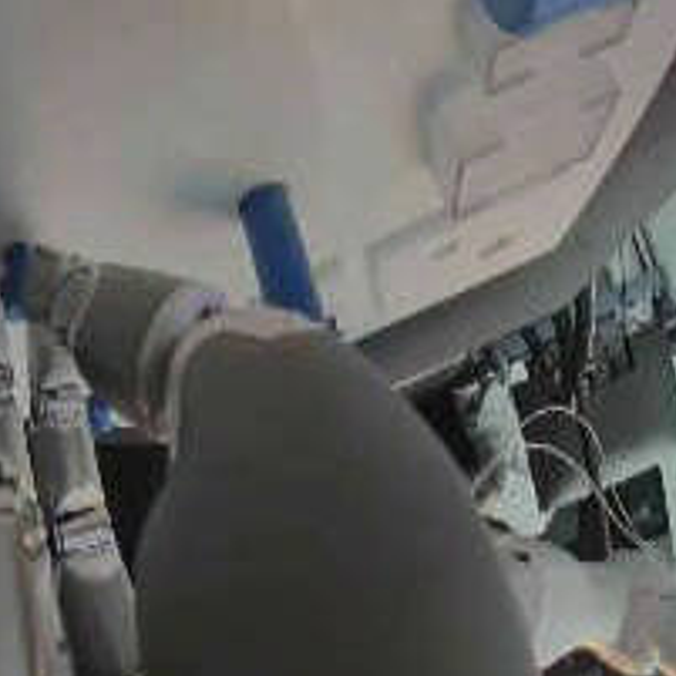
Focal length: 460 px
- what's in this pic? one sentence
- A wrist-camera view of grey jointed robot fingers next to a pale surface with blue cylindrical pieces and some raised shapes, with a clutter of cables off to the right.
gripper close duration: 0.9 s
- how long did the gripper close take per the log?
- 0.9 s
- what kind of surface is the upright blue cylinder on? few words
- A smooth, pale tabletop or board
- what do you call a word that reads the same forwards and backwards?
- It's called a palindrome.
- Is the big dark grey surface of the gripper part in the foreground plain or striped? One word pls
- Plain
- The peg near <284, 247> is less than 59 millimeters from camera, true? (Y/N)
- N.
